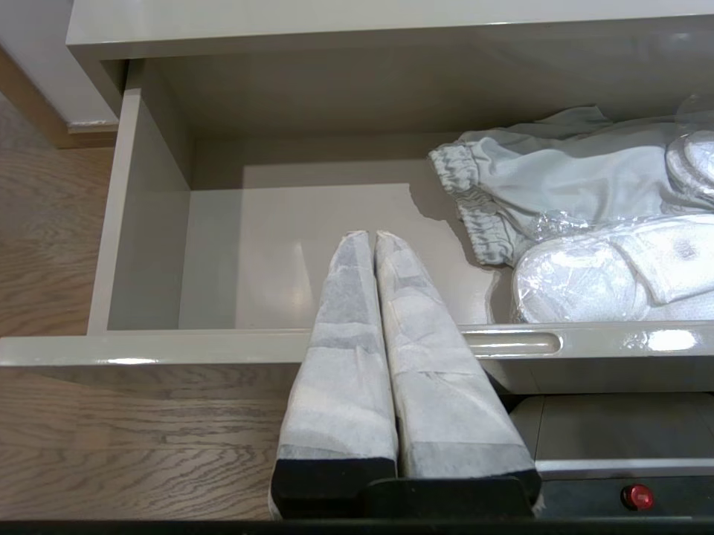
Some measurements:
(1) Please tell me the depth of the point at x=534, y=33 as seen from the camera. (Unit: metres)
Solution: roughly 0.387 meters
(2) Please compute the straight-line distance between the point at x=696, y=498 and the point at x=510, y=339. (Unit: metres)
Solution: roughly 0.485 meters
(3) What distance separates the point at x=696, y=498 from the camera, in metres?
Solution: roughly 0.594 meters
